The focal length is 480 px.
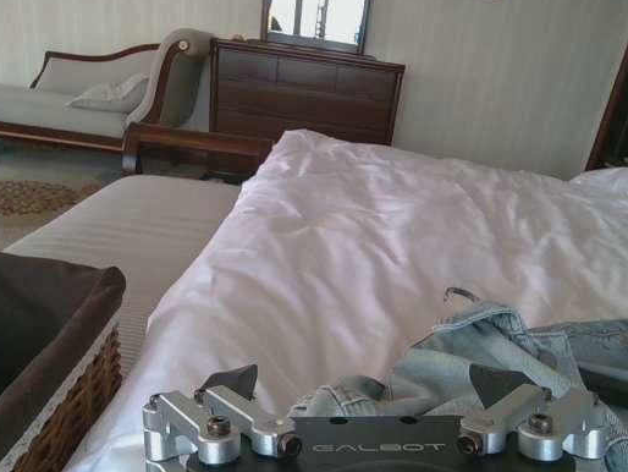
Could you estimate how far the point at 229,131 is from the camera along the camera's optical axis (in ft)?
10.073

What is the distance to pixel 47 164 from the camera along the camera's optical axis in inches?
121.11

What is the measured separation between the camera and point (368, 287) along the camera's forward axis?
59.3 centimetres

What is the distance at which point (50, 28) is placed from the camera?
10.896 ft

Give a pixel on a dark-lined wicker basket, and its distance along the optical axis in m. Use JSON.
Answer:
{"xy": [31, 369], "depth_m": 0.341}

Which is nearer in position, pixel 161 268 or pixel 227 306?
pixel 227 306

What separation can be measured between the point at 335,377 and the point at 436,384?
0.106 metres

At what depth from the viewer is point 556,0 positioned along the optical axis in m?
3.188

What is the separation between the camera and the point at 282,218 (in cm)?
78.1

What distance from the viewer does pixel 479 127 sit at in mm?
3481

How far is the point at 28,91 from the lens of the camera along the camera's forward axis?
3112 mm

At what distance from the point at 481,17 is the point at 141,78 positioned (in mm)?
2218

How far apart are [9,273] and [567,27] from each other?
3.717 m

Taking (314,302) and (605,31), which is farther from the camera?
(605,31)

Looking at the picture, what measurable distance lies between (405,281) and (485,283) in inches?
5.34

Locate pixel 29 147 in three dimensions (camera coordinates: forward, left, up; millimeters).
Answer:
(3400, 1932, 600)

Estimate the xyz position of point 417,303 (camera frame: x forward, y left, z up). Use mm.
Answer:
(587, -128, -84)

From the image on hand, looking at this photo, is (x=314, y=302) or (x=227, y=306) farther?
(x=314, y=302)
